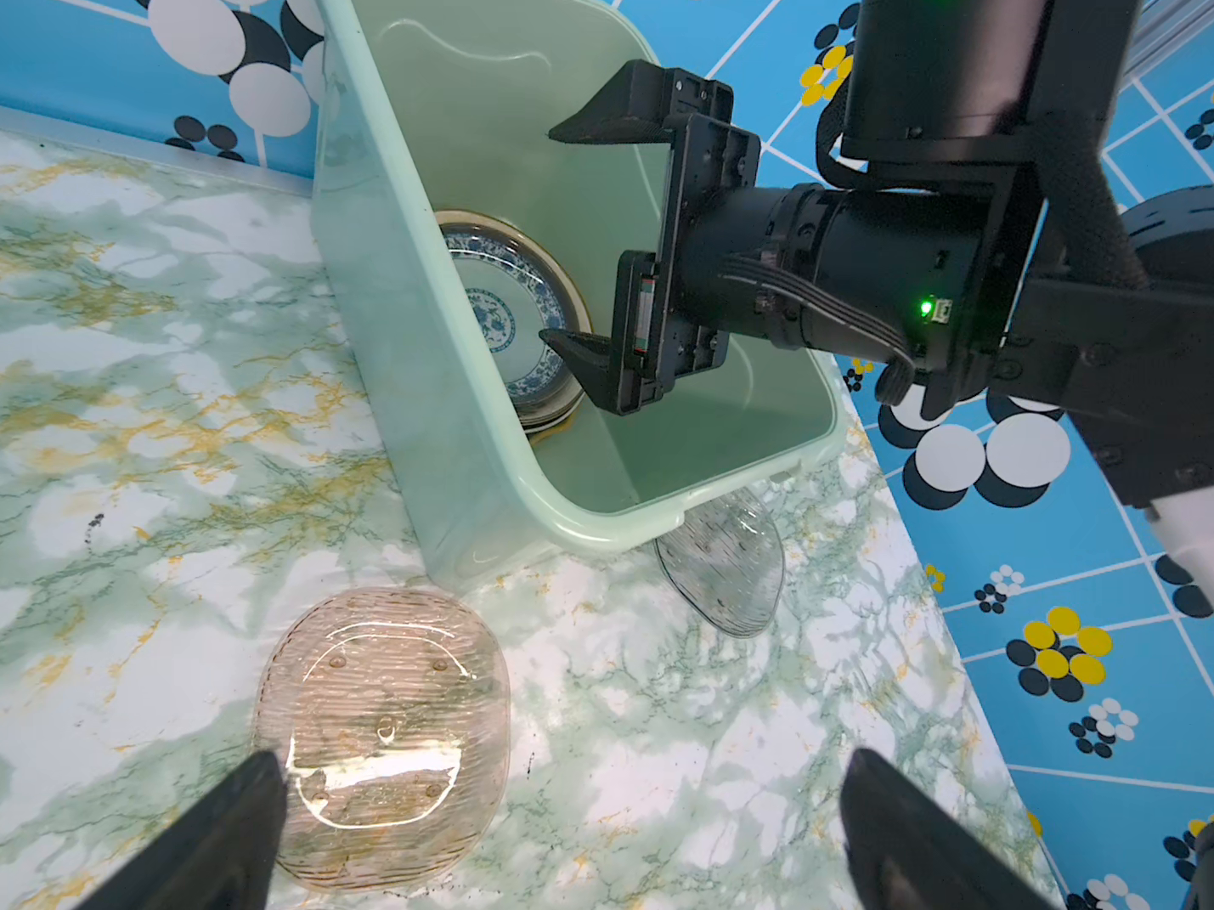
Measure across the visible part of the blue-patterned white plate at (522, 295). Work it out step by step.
Actual span ≈ 16.6 cm
Opposite edges: (491, 218), (571, 411)
Span in the image = √((571 - 491)² + (411 - 218)²) = 209 px
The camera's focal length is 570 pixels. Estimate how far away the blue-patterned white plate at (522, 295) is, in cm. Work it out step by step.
Depth = focal length × actual span / span in the image = 570 × 16.6 / 209 = 45.3 cm
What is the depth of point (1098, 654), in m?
0.593
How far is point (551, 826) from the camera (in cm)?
36.2
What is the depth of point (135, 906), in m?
0.064
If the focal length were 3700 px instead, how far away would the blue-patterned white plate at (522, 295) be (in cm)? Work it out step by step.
Depth = focal length × actual span / span in the image = 3700 × 16.6 / 209 = 293.9 cm
